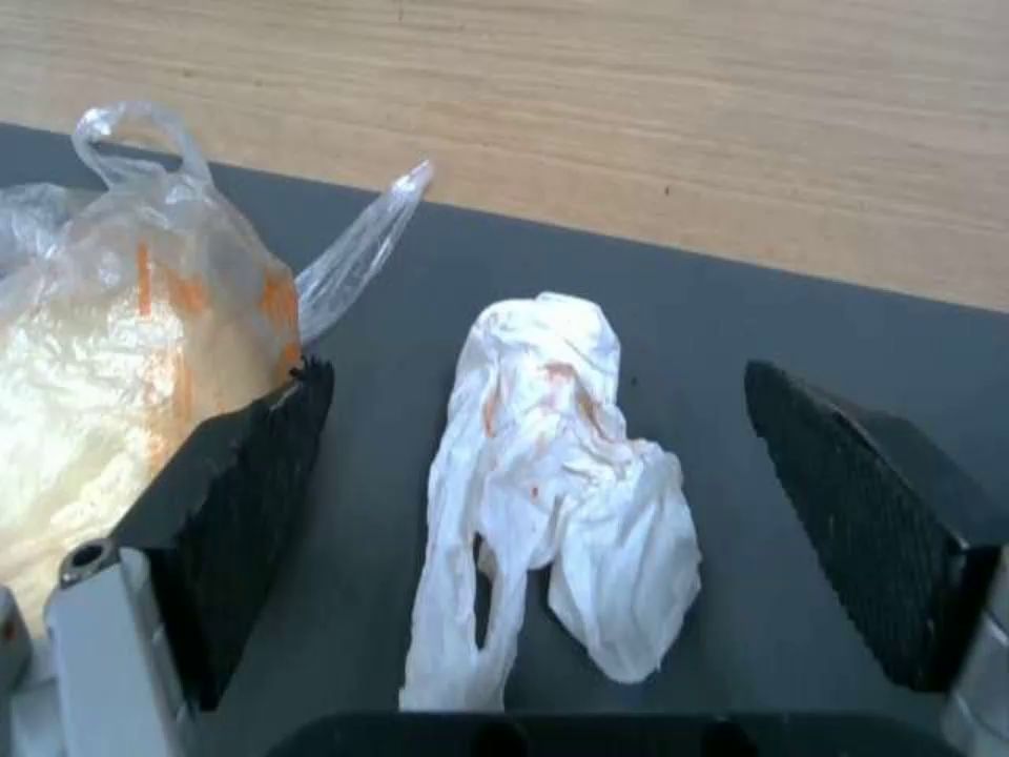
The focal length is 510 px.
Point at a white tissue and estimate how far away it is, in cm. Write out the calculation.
Pixel: (537, 469)
Edge pixels: (428, 494), (693, 530)
Size in pixels = sqrt((693 - 428)^2 + (530 - 494)^2) = 267 px
Real size: about 6.6 cm
Distance from the camera = focal length * real size / size in pixels = 510 * 6.6 / 267 = 12.6 cm
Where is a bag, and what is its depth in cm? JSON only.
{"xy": [152, 316], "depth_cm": 10.8}
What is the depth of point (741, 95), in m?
0.263
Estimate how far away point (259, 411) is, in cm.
9.9
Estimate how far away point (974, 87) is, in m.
0.272
